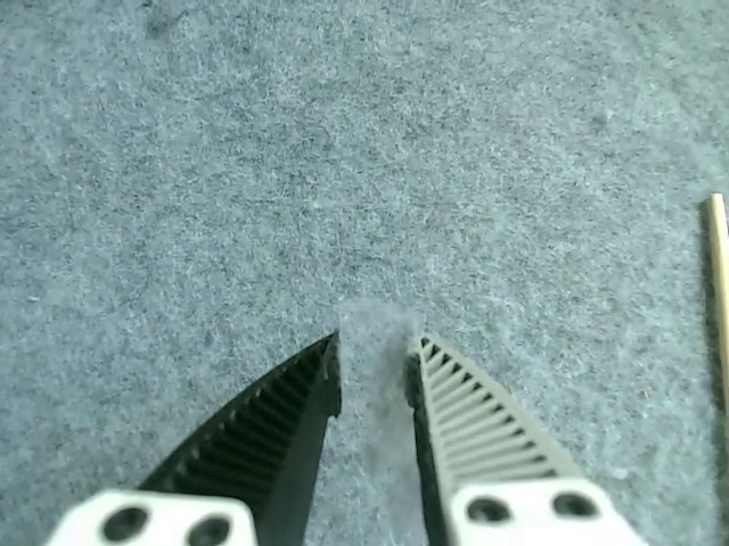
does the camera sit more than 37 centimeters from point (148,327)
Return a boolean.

False

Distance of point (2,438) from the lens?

That's 17.6 centimeters.

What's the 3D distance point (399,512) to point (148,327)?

Looks like 10.8 centimeters.

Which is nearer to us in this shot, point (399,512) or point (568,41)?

Point (399,512) is closer.

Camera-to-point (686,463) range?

Estimated at 17.1 centimeters.

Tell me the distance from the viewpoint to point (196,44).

The camera is 20.3 centimeters from point (196,44).

